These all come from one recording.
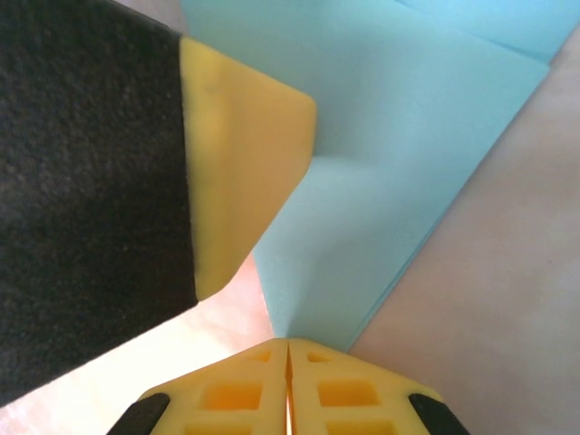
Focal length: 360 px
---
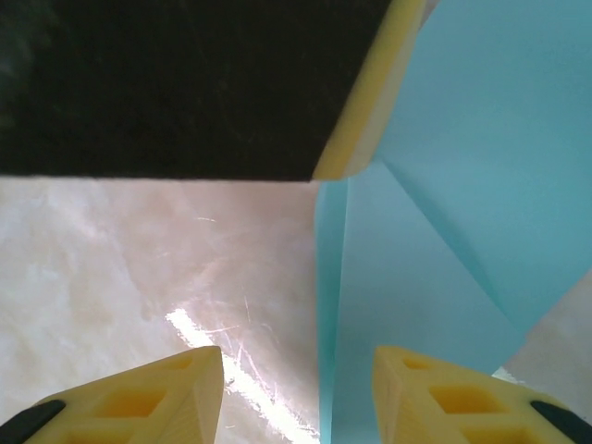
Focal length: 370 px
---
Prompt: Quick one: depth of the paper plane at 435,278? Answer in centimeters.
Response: 12.8 cm

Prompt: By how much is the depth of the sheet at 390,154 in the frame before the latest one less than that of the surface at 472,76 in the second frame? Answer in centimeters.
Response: 5.8 cm

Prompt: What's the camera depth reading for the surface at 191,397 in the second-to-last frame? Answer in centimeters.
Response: 6.3 cm

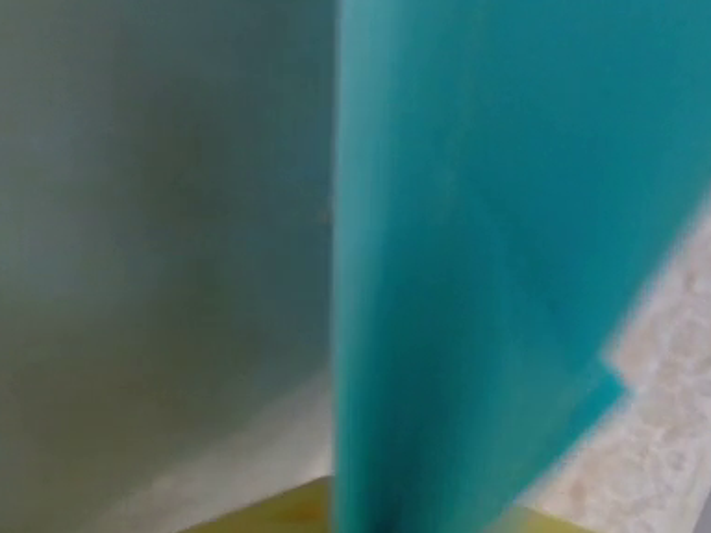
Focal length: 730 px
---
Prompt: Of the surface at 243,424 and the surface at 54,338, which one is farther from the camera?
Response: the surface at 243,424

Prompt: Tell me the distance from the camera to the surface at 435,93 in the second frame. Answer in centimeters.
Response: 13.3 cm

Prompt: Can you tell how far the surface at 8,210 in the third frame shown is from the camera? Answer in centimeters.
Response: 6.4 cm

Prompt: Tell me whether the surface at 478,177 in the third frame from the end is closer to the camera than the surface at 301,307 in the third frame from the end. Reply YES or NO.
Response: YES

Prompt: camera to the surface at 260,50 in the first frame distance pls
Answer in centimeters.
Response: 8.3 cm

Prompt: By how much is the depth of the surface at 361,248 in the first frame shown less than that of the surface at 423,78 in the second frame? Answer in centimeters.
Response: 5.5 cm

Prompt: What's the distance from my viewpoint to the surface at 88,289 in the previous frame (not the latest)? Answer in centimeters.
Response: 15.5 cm

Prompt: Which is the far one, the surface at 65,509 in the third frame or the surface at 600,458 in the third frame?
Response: the surface at 600,458 in the third frame

